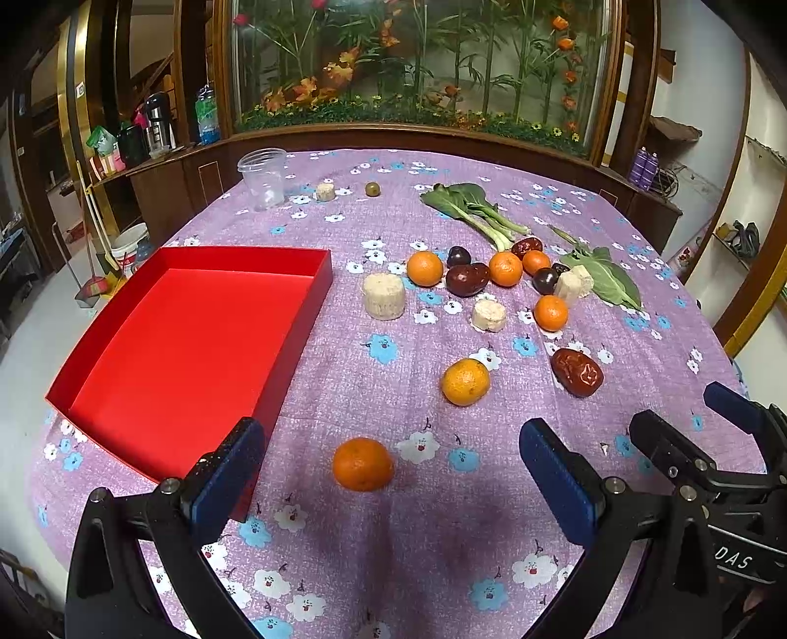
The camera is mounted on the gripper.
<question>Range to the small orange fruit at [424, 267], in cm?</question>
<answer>~27.8 cm.</answer>
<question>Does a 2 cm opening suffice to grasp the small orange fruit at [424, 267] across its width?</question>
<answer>No.</answer>
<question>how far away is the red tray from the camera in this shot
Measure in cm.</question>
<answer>~22.5 cm.</answer>
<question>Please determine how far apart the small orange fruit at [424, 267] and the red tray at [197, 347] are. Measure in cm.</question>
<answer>~22.0 cm.</answer>
